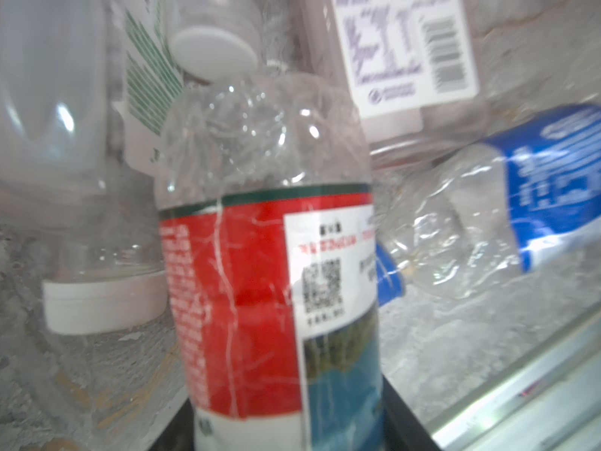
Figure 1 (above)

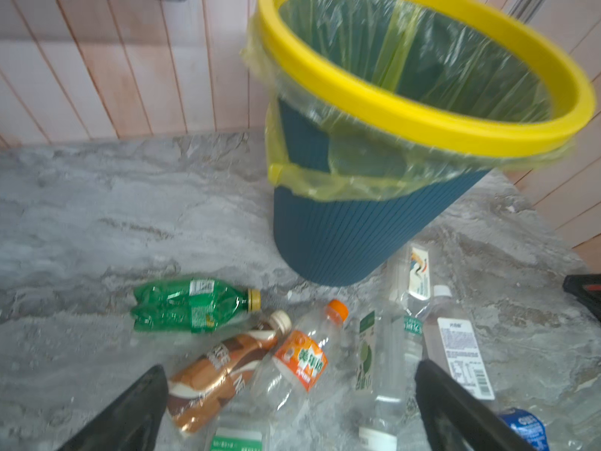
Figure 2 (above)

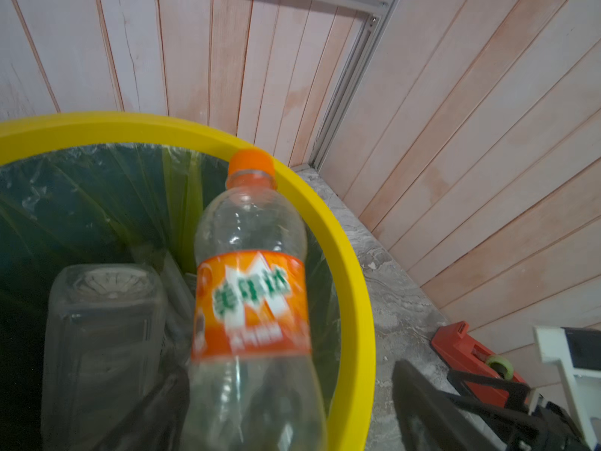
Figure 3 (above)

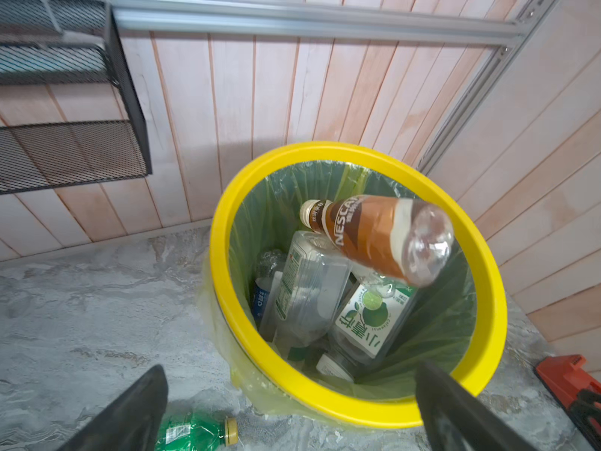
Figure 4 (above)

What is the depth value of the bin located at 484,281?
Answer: 0.248 m
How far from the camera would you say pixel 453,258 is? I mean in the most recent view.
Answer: 0.286 m
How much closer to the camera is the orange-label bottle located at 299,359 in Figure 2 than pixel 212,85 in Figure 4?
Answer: 0.125 m
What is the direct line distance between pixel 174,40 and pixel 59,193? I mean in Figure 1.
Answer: 0.068 m
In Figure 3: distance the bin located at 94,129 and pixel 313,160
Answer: 0.645 m
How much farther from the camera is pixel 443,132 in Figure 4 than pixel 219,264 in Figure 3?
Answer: 0.617 m
